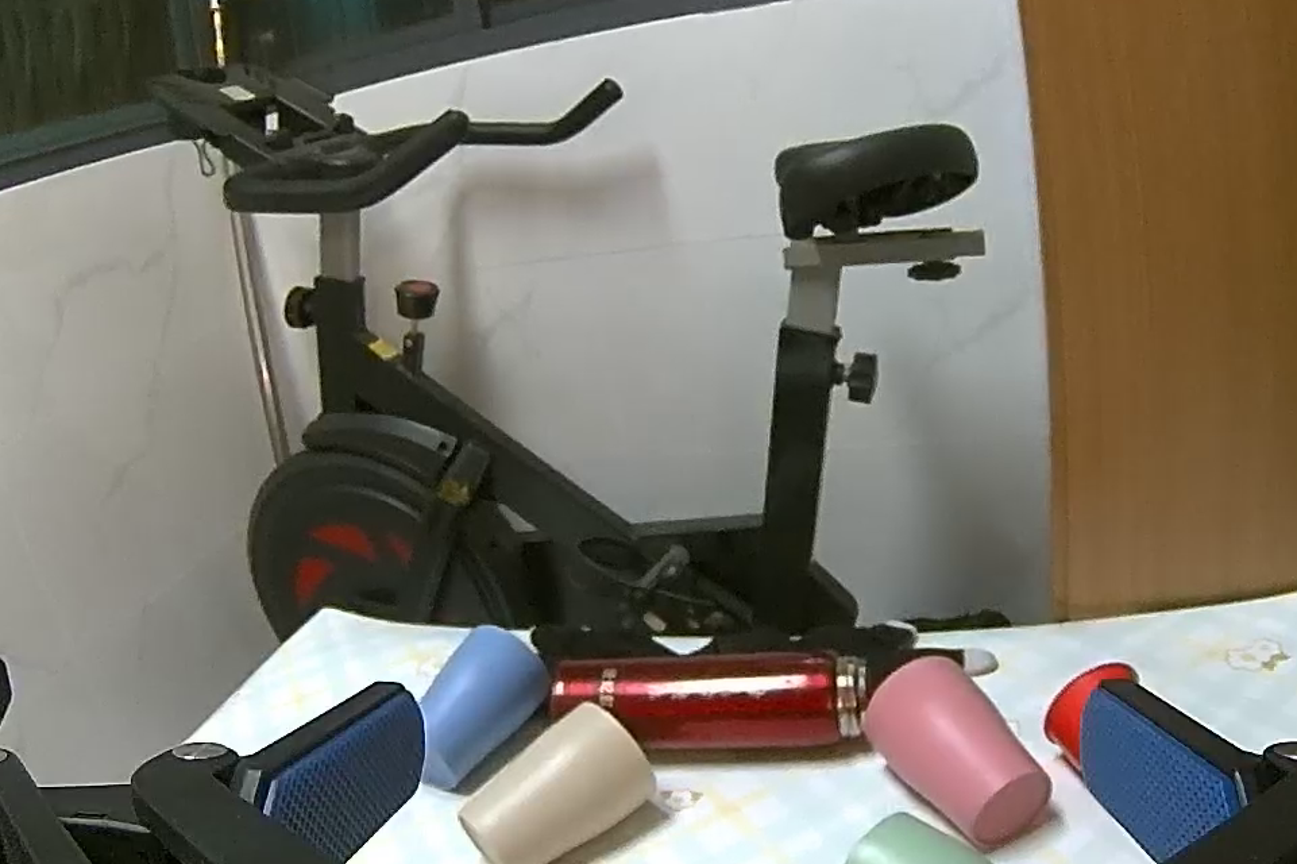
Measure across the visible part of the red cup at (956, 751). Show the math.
Physical size ≈ 6.2 cm
Edge pixels: (912, 787), (1001, 717)
Size in pixels = √((1001 − 912)² + (787 − 717)²) = 113 px
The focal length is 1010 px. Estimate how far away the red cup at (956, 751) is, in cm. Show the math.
Distance from the camera = focal length × physical size ÷ size in pixels = 1010 × 6.2 ÷ 113 = 55.4 cm
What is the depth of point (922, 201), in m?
0.943
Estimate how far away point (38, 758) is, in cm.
93.3
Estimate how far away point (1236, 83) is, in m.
0.560
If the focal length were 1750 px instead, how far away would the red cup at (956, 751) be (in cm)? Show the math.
Distance from the camera = focal length × physical size ÷ size in pixels = 1750 × 6.2 ÷ 113 = 96.0 cm
